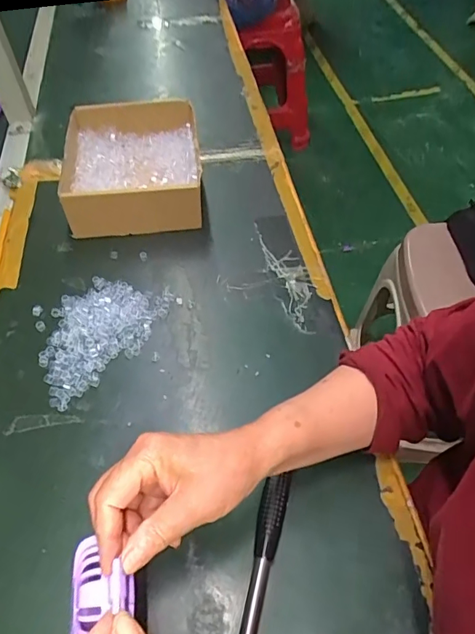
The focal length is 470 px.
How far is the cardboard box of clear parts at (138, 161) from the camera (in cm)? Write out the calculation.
Endpoints: (61, 169), (201, 169)
Real size ≈ 20.3 cm
Size in the image = 201 - 61 = 140 px
Distance = focal length * real size / size in the image = 470 * 20.3 / 140 = 68.2 cm
